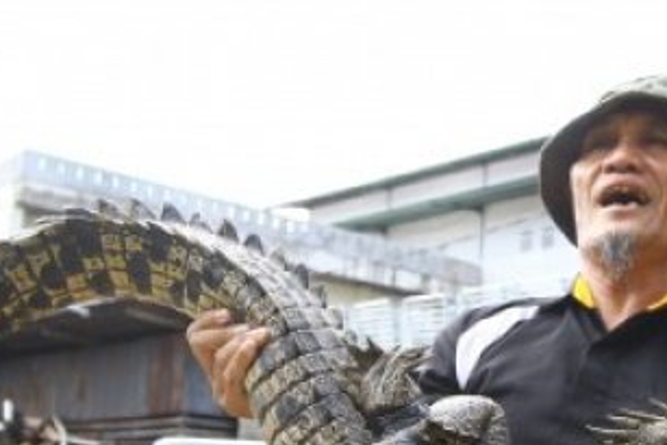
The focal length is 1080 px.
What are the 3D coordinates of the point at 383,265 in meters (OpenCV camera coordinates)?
(0.85, 0.74, 18.42)

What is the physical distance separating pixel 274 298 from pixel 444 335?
0.36 meters

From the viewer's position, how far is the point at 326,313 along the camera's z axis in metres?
2.26

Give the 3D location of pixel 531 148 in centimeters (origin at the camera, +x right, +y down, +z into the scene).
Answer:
(549, -208, 2984)

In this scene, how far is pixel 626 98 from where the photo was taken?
2.07m

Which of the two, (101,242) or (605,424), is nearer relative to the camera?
(605,424)

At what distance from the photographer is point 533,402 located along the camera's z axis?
1.99m

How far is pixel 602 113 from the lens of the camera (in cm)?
212

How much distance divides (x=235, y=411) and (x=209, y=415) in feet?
31.4

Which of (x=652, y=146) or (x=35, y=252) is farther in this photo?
(x=35, y=252)

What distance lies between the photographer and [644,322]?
1961mm

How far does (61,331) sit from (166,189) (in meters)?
3.36

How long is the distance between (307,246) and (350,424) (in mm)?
14957

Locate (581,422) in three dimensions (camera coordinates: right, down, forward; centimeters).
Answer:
(45, 36, 191)

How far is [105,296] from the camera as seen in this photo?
258 centimetres

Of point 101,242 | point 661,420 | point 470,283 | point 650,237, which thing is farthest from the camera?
point 470,283

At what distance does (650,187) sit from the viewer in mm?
2018

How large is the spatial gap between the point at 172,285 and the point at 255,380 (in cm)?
36

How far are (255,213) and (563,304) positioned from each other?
47.6ft

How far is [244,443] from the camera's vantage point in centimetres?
289

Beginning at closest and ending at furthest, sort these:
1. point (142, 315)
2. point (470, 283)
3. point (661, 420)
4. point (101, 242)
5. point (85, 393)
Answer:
point (661, 420) < point (101, 242) < point (142, 315) < point (85, 393) < point (470, 283)

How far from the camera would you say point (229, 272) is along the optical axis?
232cm

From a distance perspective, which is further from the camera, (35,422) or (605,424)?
(35,422)
